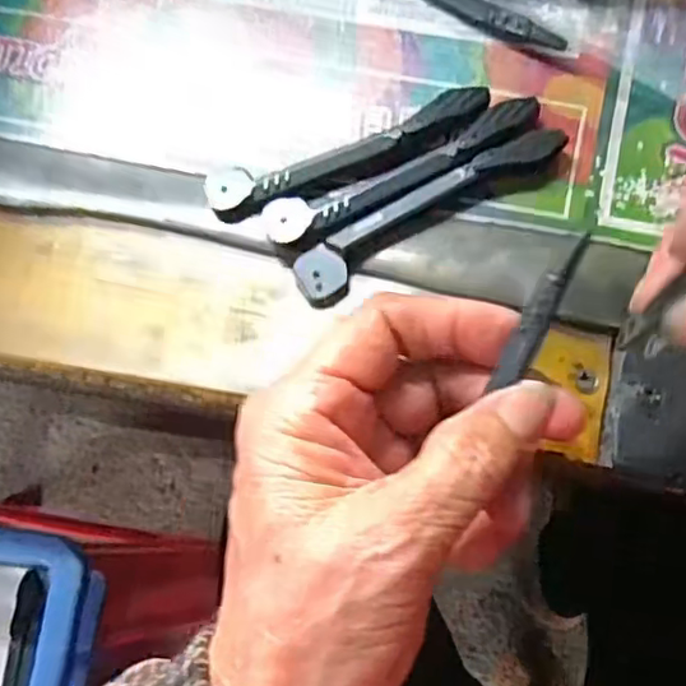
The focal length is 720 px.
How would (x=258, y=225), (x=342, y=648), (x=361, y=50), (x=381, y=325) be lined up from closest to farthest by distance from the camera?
(x=342, y=648)
(x=381, y=325)
(x=258, y=225)
(x=361, y=50)

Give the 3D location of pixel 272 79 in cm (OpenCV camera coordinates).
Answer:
(-2.5, -9.7, 29.2)

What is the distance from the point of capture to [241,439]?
7.36 inches

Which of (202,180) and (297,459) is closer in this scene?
(297,459)

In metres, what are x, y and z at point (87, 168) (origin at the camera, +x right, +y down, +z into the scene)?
(-0.093, -0.062, 0.287)

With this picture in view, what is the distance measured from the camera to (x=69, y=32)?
0.309m

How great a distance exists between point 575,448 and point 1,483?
0.881m

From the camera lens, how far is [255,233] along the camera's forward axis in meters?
0.265

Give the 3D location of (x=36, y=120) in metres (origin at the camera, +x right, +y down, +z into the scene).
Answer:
(-0.115, -0.082, 0.297)

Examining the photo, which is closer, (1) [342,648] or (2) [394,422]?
(1) [342,648]

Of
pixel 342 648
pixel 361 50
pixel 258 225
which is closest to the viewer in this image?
pixel 342 648

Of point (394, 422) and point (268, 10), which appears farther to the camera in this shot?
point (268, 10)

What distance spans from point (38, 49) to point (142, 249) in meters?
0.099

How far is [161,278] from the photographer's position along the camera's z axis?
268mm

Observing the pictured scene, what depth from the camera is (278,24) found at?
30.2 centimetres

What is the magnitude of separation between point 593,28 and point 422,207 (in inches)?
3.96

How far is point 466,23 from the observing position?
29.0cm

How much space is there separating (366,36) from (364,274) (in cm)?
9.8

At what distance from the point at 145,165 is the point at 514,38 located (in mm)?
145

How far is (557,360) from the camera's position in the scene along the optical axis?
243 mm

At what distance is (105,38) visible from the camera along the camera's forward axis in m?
0.306

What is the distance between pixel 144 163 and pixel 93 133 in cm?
2.4

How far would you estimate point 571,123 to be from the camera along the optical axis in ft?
0.891
